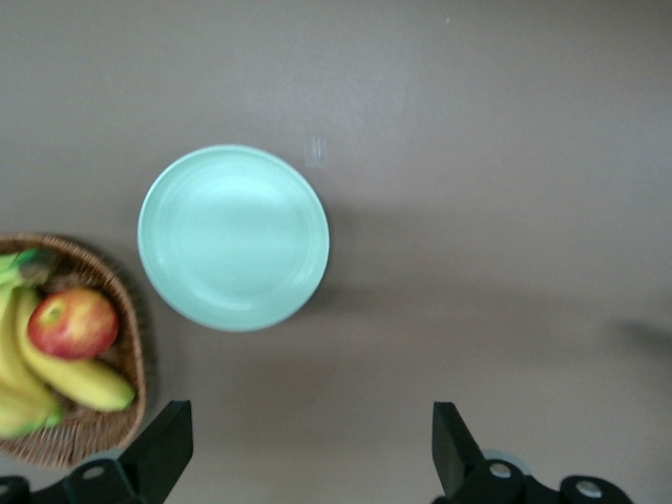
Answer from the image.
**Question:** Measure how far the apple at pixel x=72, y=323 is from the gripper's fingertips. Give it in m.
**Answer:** About 0.340 meters.

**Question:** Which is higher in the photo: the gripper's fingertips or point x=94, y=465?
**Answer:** The gripper's fingertips.

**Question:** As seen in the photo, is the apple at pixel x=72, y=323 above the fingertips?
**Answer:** Yes.

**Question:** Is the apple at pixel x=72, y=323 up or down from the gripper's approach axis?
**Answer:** Down.

